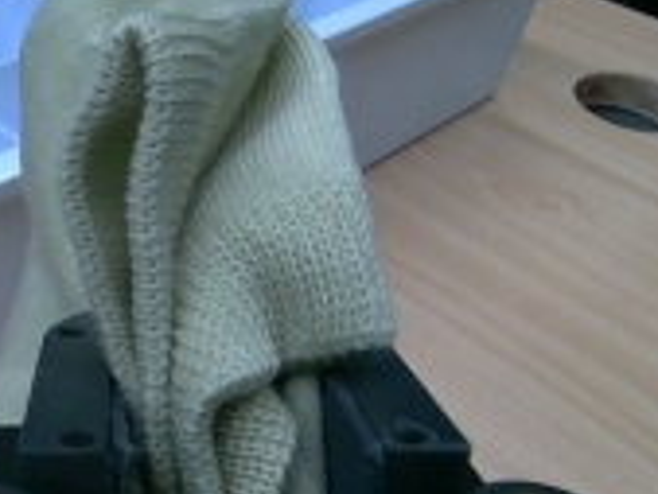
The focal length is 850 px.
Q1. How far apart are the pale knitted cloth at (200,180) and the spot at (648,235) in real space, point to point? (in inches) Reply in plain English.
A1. distance from the pale knitted cloth at (200,180) to the spot at (648,235) is roughly 11.5 inches

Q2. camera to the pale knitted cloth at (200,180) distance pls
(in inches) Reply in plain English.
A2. Judging by eye, the pale knitted cloth at (200,180) is 3.5 inches from the camera.

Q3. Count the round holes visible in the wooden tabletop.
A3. There is one round hole in the tabletop.

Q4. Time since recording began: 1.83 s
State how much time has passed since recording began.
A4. 1.83 s have passed since recording began.

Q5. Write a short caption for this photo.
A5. Gripper holding a knitted item

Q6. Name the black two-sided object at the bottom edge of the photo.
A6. Gripper jaws

